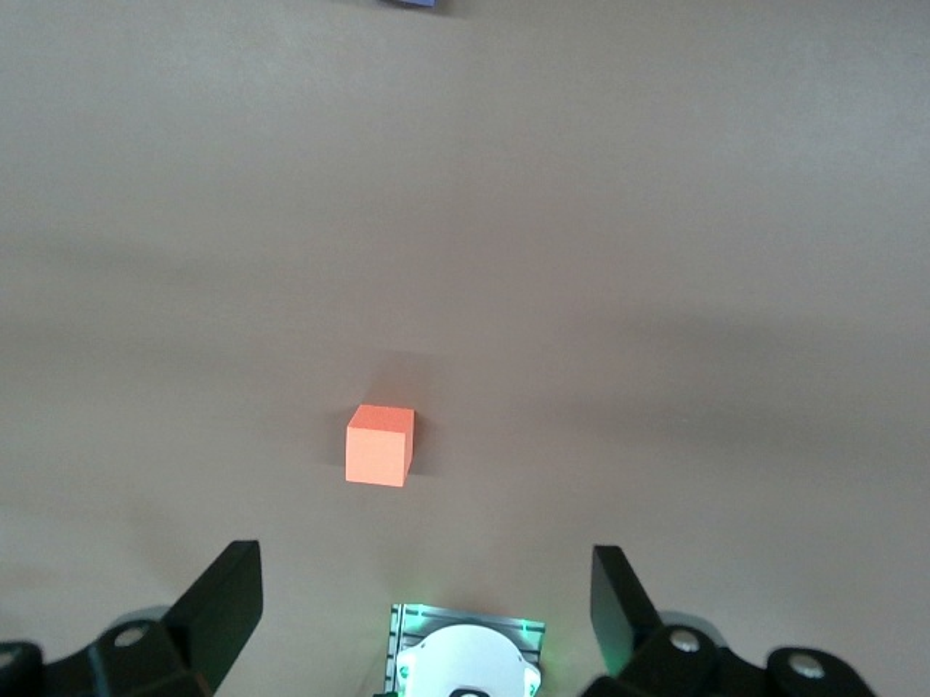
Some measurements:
Distance from the jaw tips to the orange block seen at (x=379, y=446) along the approach axis?

about 0.398 meters

How far should the hand move laterally to line up with the orange block seen at (x=379, y=446)?

left: 0.075 meters

